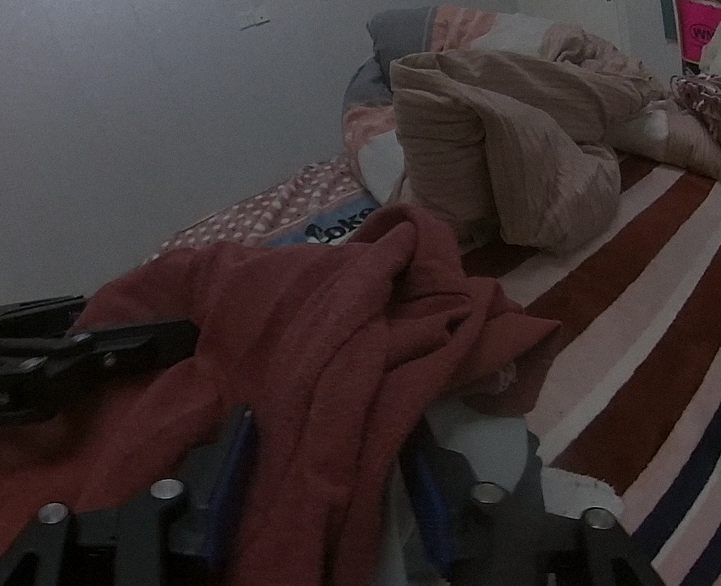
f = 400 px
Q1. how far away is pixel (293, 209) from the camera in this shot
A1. ~0.78 meters

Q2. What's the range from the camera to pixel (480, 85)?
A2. ~0.41 meters

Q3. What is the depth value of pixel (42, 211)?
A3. ~1.42 meters

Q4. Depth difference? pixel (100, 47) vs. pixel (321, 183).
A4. ~0.42 meters

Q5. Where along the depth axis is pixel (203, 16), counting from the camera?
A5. ~1.47 meters

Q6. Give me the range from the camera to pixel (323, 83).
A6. ~1.96 meters

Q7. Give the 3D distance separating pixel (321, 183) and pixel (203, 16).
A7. ~1.43 meters

